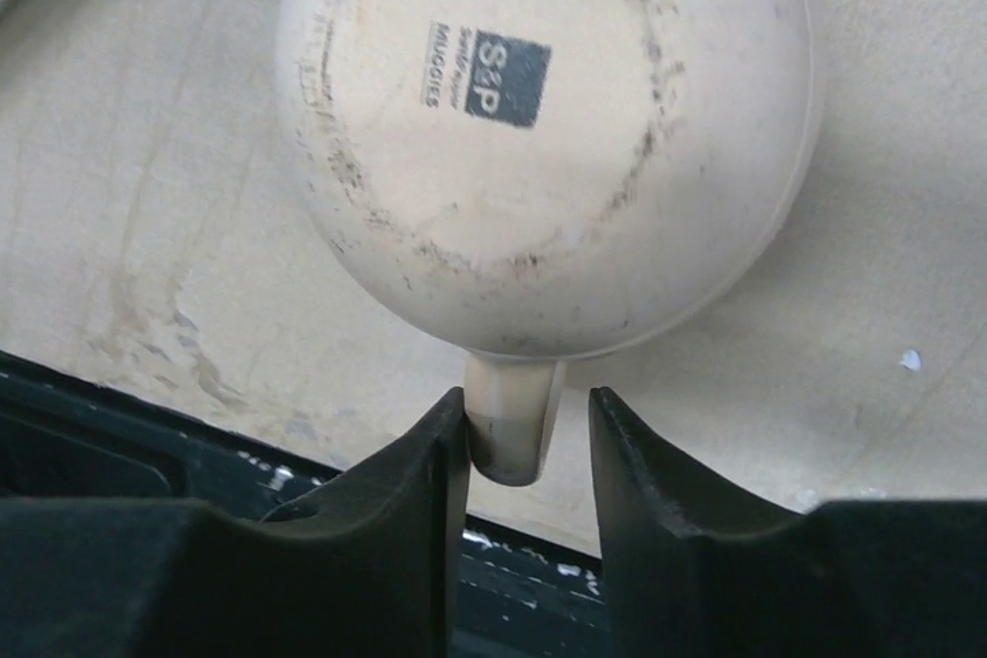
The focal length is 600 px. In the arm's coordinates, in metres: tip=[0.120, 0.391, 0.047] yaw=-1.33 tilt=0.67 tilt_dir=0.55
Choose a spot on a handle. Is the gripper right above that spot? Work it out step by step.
Handle: pixel (512, 387)
Spot straight below the gripper: (531, 399)
Offset right in the image ≈ 0.002 m
Offset up in the image ≈ 0.013 m
Image right, in the arm's axes = (cos(yaw), sin(yaw)) = (cos(-1.33), sin(-1.33)) = (0.238, -0.971)
Image up, in the arm's axes = (-sin(yaw), cos(yaw)) = (0.971, 0.238)
Move = offset right × image right + offset up × image up = 0.002 × (0.238, -0.971) + 0.013 × (0.971, 0.238) = (0.013, 0.001) m
Goal = tip + move = (0.120, 0.391) + (0.013, 0.001) = (0.133, 0.392) m
Distance to move = √(0.013² + 0.001²) = 0.013 m
Lined up (within 0.02 m)? 0.013 < 0.02, so yes
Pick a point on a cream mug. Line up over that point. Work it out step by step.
Cream mug: pixel (553, 150)
Spot straight below the gripper: (531, 399)
Offset right in the image ≈ 0.015 m
Offset up in the image ≈ 0.058 m
Image right, in the arm's axes = (cos(yaw), sin(yaw)) = (cos(-1.33), sin(-1.33)) = (0.238, -0.971)
Image up, in the arm's axes = (-sin(yaw), cos(yaw)) = (0.971, 0.238)
Move = offset right × image right + offset up × image up = 0.015 × (0.238, -0.971) + 0.058 × (0.971, 0.238) = (0.060, -0.001) m
Goal = tip + move = (0.120, 0.391) + (0.060, -0.001) = (0.180, 0.390) m
Distance to move = √(0.060² + (-0.001)²) = 0.060 m
Already lined up (within 0.02 m)? 0.060 ≥ 0.02, so no
